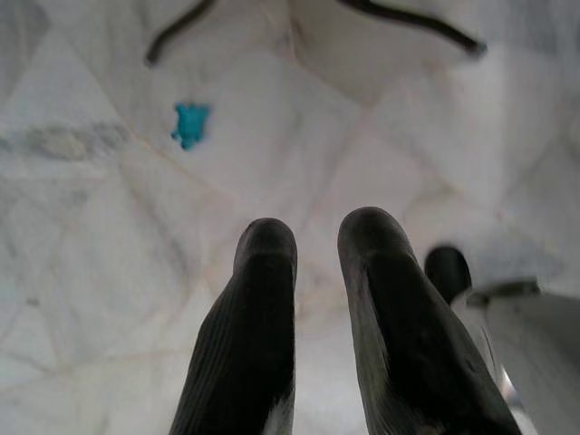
Input: Depth estimate for the point at x=522, y=167, please. Give it in metres. Return JSON.
Output: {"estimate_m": 0.614}
Input: Please report the distance between the lens and the point at x=47, y=375. Give it in metres. Return JSON.
Output: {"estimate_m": 0.812}
Input: Checking: how far is the point at x=155, y=195 from my camera right now (metres)? Return JSON.
Output: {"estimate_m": 0.753}
Input: At what distance from the camera does the point at x=82, y=407 appear (metres)? Return JSON.
Output: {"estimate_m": 0.789}
